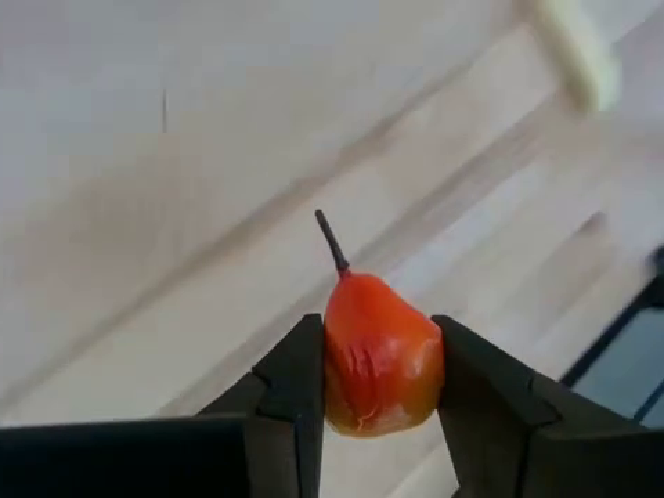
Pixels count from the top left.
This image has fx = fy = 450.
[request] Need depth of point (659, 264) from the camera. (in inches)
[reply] 13.9 in or so.
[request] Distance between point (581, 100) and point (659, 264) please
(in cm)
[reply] My estimate is 16.4 cm.
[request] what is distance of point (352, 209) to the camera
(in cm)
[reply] Roughly 22.4 cm from the viewpoint.
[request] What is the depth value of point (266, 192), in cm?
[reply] Point (266, 192) sits about 20.3 cm away.
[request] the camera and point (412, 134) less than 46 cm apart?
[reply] Yes
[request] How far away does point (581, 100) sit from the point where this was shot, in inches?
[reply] It's roughly 11.2 in from the lens.
